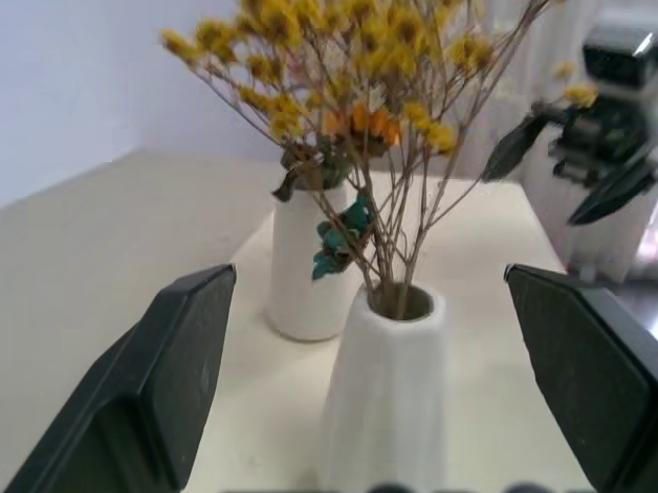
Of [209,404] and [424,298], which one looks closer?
[209,404]

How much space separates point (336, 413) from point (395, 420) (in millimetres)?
33

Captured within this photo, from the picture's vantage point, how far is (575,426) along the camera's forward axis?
2.97 inches

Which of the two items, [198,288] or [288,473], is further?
[288,473]

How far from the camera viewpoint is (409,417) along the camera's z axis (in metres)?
0.198

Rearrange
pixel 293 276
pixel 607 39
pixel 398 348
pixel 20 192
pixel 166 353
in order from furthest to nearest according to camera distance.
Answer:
pixel 20 192
pixel 293 276
pixel 607 39
pixel 398 348
pixel 166 353

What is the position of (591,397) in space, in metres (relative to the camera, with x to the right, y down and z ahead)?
(0.046, 0.026, 0.071)

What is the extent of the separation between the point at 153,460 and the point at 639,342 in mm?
80

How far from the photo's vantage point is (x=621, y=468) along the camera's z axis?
0.065m

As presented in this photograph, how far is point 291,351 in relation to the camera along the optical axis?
35.6 cm

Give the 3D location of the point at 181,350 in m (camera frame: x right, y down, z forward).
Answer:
(-0.025, 0.018, 0.070)

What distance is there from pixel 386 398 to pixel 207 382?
0.428 ft

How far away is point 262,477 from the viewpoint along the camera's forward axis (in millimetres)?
253

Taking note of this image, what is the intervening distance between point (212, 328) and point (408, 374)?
127 millimetres

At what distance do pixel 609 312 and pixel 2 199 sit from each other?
727 mm

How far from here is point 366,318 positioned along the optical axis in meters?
0.192

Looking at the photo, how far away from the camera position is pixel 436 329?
18.7 cm

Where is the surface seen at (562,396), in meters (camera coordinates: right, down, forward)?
(0.046, 0.029, 0.080)

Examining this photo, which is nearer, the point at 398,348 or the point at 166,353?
the point at 166,353

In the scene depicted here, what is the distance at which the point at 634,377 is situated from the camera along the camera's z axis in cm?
6.1

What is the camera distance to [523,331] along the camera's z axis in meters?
0.097

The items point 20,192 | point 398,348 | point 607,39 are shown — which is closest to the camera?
point 398,348

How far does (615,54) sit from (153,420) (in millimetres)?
313
